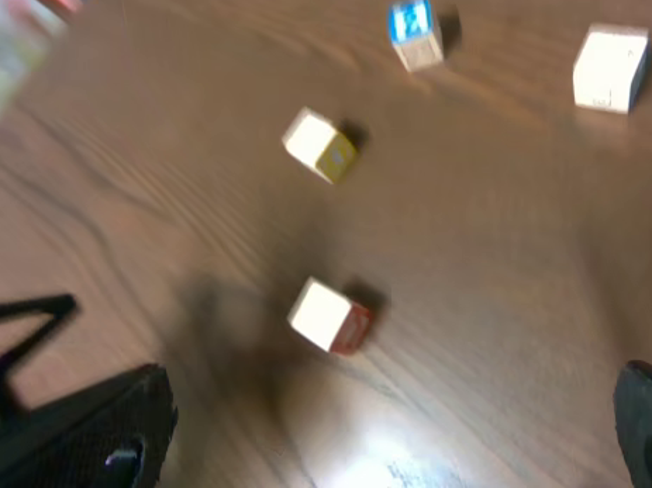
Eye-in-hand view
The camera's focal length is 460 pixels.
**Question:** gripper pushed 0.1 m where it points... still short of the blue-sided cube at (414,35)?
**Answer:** yes

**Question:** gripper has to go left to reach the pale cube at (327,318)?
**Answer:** yes

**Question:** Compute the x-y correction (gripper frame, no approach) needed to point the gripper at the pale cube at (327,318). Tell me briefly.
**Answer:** The gripper should go 0.035 m left and 0.080 m down.

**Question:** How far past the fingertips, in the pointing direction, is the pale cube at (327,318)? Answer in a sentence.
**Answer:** Projected onto the approach axis, the distance from the fingertips to the pale cube at (327,318) comes to 0.142 m.

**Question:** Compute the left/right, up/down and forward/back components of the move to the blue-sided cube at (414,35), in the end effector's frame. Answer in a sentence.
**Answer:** It's 0.017 m right, 0.065 m up and 0.261 m forward in the gripper's frame.

